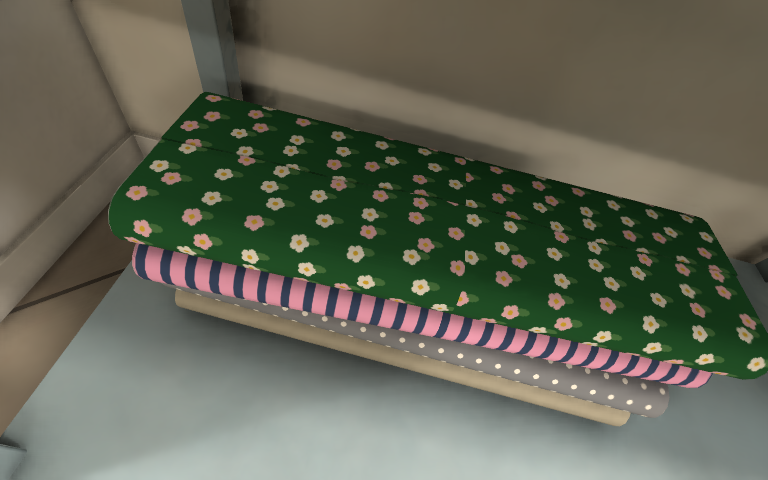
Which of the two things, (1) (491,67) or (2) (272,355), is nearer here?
(2) (272,355)

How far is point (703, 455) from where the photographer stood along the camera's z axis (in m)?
0.457

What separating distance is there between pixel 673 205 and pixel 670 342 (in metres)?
0.509

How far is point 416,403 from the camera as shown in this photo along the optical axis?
0.428 meters

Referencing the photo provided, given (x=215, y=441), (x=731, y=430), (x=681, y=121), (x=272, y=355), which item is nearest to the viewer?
(x=215, y=441)

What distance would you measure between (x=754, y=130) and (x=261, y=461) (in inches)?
32.24

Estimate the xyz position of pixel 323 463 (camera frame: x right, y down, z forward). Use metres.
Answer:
(-0.065, 0.239, 0.374)

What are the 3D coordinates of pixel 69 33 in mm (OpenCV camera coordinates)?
(-509, -334, 566)

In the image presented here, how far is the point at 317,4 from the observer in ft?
1.638

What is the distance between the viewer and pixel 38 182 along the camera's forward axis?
577 millimetres

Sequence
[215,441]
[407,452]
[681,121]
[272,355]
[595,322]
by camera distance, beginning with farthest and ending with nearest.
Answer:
[681,121]
[272,355]
[407,452]
[215,441]
[595,322]

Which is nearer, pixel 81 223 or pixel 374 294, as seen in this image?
pixel 374 294

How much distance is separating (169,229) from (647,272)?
417 mm

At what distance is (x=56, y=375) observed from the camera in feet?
1.232

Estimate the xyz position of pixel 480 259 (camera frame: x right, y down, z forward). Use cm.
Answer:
(8.2, 1.7, 29.7)

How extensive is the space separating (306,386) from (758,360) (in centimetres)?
43.5

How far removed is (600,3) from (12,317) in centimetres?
98.5

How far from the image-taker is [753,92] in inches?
19.47

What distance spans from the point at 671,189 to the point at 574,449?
19.79 inches

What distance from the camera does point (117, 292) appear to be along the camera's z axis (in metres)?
0.438

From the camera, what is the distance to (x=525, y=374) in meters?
0.376

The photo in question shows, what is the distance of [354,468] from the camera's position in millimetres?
377

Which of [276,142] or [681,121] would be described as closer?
[276,142]
